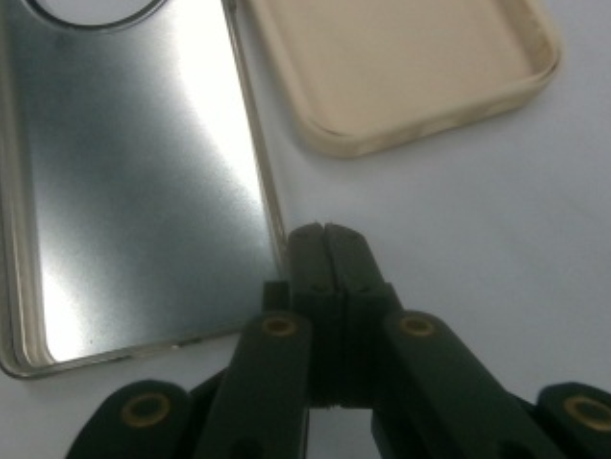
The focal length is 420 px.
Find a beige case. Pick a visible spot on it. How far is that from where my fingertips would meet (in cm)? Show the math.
Where the fingertips would meet: pixel (316, 260), depth ~ 11.2 cm
Beige case: pixel (406, 66), depth ~ 12.9 cm
Ahead = object depth - fingertip depth = 12.9 - 11.2 = 1.7 cm
Right of the fingertips ~ 2.9 cm
Down from the fingertips ~ -5.9 cm
Distance = sqrt(ahead**2 + right**2 + down**2) = sqrt(1.7**2 + 2.9**2 + (-5.9)**2) = 6.8 cm
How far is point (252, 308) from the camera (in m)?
0.109
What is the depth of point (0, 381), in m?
0.114
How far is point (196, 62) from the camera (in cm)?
13.2
